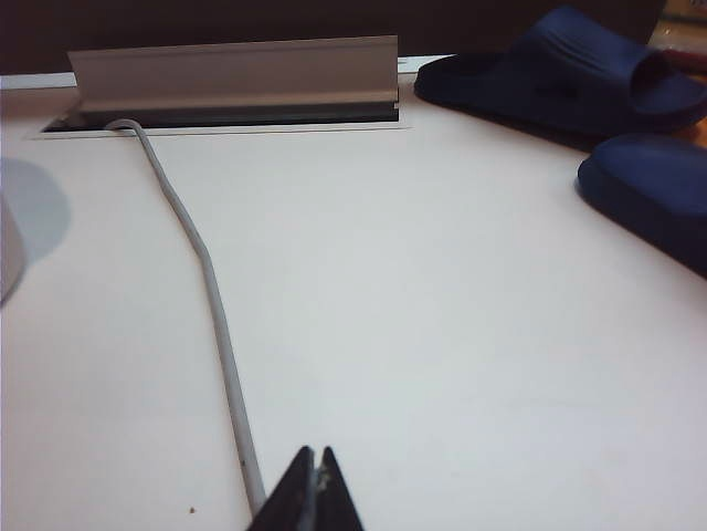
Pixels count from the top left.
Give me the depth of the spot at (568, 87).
41.5 cm
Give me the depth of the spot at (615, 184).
34.2 cm
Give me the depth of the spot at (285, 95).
55.7 cm
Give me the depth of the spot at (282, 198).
39.8 cm
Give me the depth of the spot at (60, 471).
22.0 cm
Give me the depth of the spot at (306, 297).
30.4 cm
